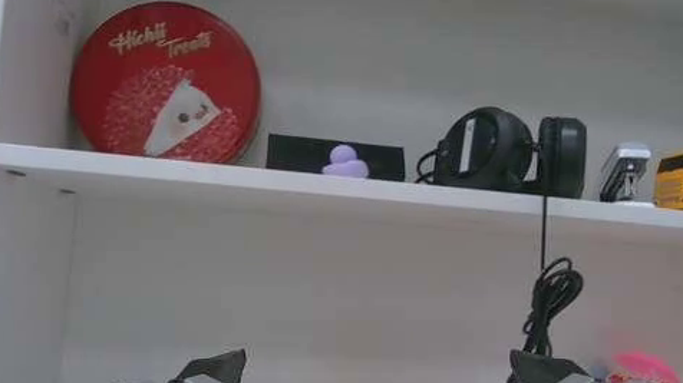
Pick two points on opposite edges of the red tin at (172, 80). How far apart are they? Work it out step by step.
Physical span ≈ 21.5 cm
Edge pixels: (72, 71), (259, 88)
Span in pixels = √((259 − 72)² + (88 − 71)²) = 188 px
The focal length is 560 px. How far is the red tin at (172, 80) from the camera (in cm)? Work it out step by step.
Distance from the camera = focal length × physical span / span in pixels = 560 × 21.5 / 188 = 64.0 cm
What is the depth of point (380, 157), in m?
0.67
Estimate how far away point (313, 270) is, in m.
0.74
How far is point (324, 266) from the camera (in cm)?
74.6
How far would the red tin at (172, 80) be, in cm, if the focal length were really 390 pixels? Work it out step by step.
Distance from the camera = focal length × physical span / span in pixels = 390 × 21.5 / 188 = 44.6 cm
